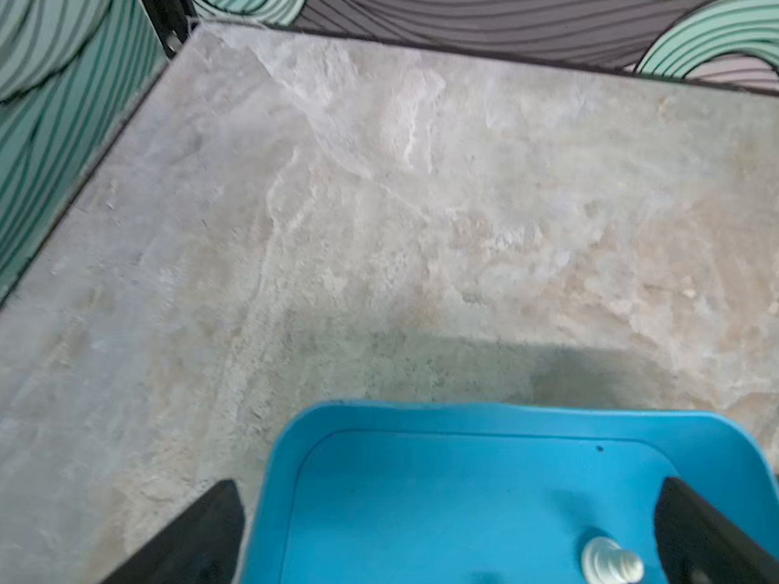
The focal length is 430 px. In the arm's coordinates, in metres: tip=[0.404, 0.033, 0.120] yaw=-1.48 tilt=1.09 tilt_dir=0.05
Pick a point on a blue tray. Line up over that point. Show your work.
Blue tray: pixel (433, 512)
Spot straight below the gripper: (426, 540)
Gap right in the picture: about 0.003 m
Gap up in the picture: about 0.011 m
Picture right, in the arm's axes = (cos(yaw), sin(yaw)) = (cos(-1.48), sin(-1.48)) = (0.091, -0.996)
Picture up, in the arm's axes = (-sin(yaw), cos(yaw)) = (0.996, 0.091)
Move = gap right * picture right + gap up * picture up = 0.003 * (0.091, -0.996) + 0.011 * (0.996, 0.091) = (0.011, -0.002) m
Target = tip + move = (0.404, 0.033) + (0.011, -0.002) = (0.415, 0.031) m
Length of the move = sqrt(0.011^2 + (-0.002)^2) = 0.011 m
Lined up already (within 0.02 m)? 0.011 < 0.02, so yes
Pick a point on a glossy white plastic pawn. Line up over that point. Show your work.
Glossy white plastic pawn: pixel (611, 567)
Spot straight below the gripper: (426, 540)
Gap right in the picture: about 0.075 m
Gap up in the picture: about -0.010 m
Picture right, in the arm's axes = (cos(yaw), sin(yaw)) = (cos(-1.48), sin(-1.48)) = (0.091, -0.996)
Picture up, in the arm's axes = (-sin(yaw), cos(yaw)) = (0.996, 0.091)
Move = gap right * picture right + gap up * picture up = 0.075 * (0.091, -0.996) + (-0.010) * (0.996, 0.091) = (-0.003, -0.076) m
Target = tip + move = (0.404, 0.033) + (-0.003, -0.076) = (0.401, -0.043) m
Length of the move = sqrt((-0.003)^2 + (-0.076)^2) = 0.076 m
Lined up already (within 0.02 m)? 0.076 >= 0.02, so no
